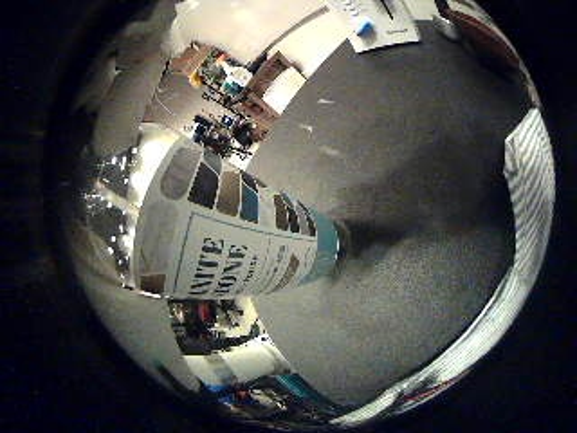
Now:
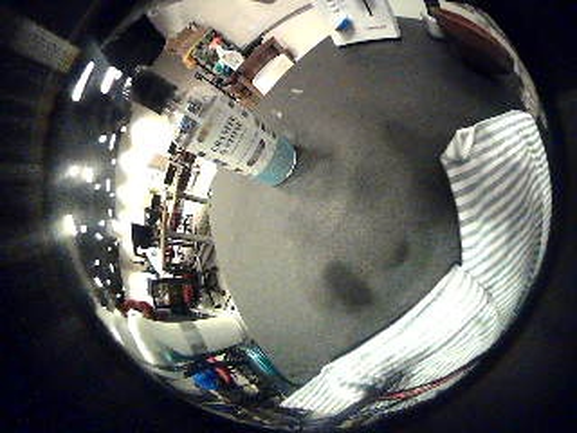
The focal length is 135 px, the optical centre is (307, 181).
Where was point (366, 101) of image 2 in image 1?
[407, 109]
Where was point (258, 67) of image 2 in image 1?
[267, 83]
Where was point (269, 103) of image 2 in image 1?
[292, 117]
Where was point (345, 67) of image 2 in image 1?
[371, 74]
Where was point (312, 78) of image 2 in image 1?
[337, 87]
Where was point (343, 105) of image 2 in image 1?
[382, 113]
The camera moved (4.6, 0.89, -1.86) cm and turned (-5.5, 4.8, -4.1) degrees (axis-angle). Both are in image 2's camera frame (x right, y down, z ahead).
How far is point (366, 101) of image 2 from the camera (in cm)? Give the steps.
Same point in image 1: (407, 109)
Lens distortion: too large to triangulate
Estimated depth ≈ 16.0 cm
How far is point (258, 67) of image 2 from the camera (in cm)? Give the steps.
Same point in image 1: (267, 83)
Lens distortion: too large to triangulate
Estimated depth ≈ 74.7 cm
